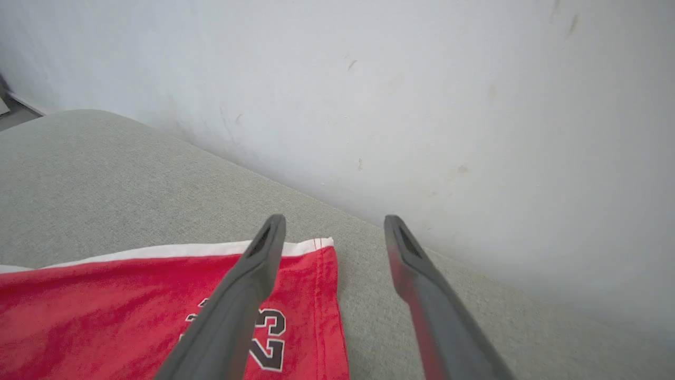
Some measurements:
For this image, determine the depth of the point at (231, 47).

0.354 metres

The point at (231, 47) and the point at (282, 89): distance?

0.093 metres

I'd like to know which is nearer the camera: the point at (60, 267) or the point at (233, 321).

The point at (233, 321)

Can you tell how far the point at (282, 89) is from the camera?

0.352 metres

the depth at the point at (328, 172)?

0.397 metres

